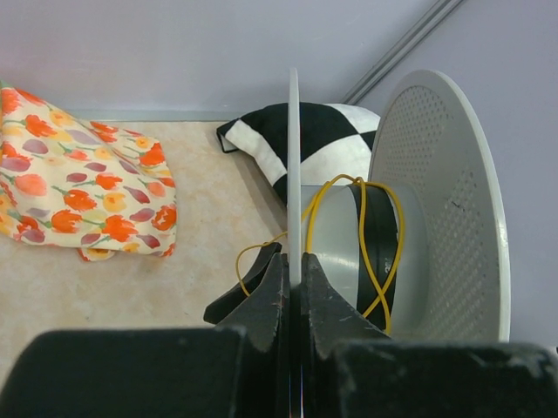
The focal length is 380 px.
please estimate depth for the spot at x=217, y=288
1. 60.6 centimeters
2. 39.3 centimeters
1
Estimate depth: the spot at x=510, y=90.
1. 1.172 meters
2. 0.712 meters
2
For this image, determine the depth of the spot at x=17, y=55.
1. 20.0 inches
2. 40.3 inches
1
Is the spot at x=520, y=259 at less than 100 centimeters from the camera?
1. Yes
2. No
1
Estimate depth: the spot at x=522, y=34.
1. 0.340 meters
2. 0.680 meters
2
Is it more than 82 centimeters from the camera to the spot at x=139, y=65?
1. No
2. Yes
1
